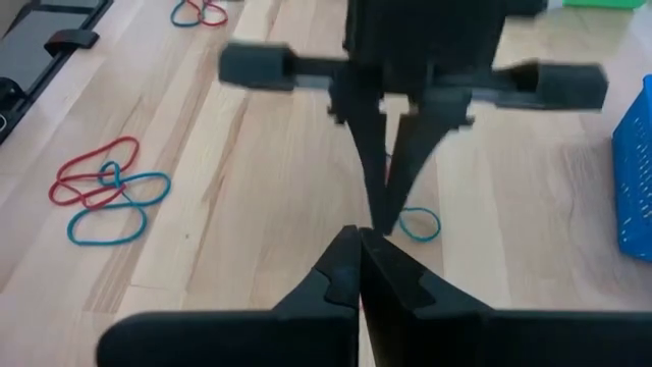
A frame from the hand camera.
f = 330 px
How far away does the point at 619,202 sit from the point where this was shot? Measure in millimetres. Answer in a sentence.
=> The point at 619,202 lies at roughly 262 mm from the camera.
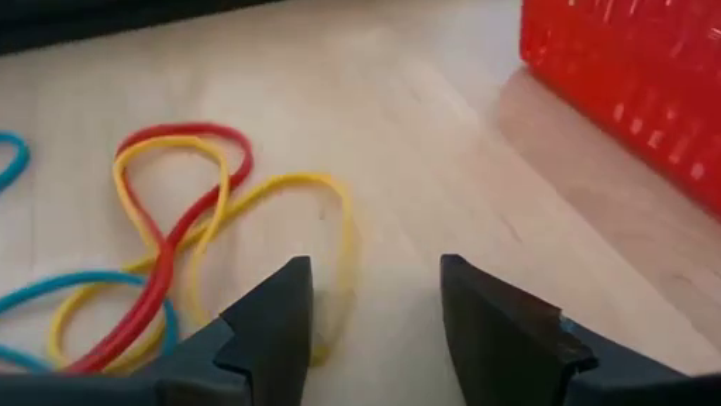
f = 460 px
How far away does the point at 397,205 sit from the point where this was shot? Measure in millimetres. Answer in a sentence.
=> The point at 397,205 lies at roughly 136 mm from the camera.
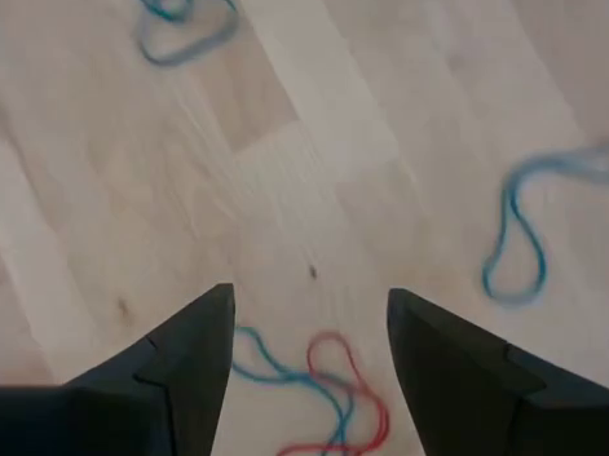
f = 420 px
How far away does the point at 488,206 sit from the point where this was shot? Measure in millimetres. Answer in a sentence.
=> The point at 488,206 lies at roughly 253 mm from the camera.
